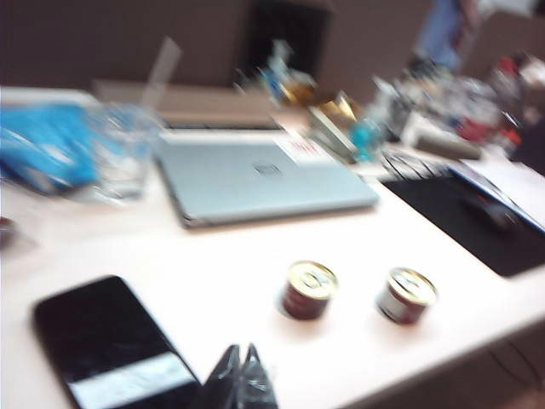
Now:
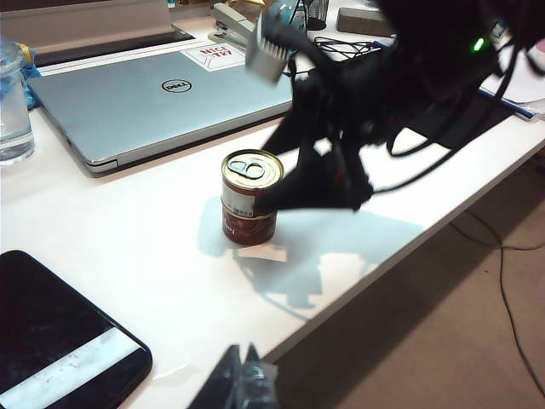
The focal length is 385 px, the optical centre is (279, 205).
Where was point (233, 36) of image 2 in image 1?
[320, 136]
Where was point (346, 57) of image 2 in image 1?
[417, 172]
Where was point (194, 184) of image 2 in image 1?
[265, 255]
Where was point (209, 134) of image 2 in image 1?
[286, 214]
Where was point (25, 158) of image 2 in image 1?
[137, 201]
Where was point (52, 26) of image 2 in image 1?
[178, 100]
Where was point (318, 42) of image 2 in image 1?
[394, 154]
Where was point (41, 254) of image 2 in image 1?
[133, 283]
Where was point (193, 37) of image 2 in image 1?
[285, 130]
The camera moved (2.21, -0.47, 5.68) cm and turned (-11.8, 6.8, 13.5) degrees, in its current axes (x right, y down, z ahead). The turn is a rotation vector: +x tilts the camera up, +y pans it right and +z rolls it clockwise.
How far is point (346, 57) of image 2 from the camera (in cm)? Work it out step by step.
Match in image 1: (417, 172)
Lens distortion: small
Corrected for the turn = (417, 172) rotated by (11.8, -6.8, -13.5) degrees = (352, 66)
Parallax in y = 66 - 57 = 9 px, too small to triangulate
Depth ≈ 74.5 cm
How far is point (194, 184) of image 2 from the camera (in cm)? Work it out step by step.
Match in image 1: (265, 255)
Lens distortion: small
Corrected for the turn = (265, 255) rotated by (11.8, -6.8, -13.5) degrees = (222, 183)
Parallax in x = 222 - 194 = 28 px
Pixels from centre = 222 - 279 = -57 px
Depth = (focal length * move right - pixels from centre * move ahead) / parallax = (385 * 2.21 - (-57) * 5.68) / 28 = (850.85 - (-323.76)) / 28 = 1174.61 / 28 = 42.0 cm
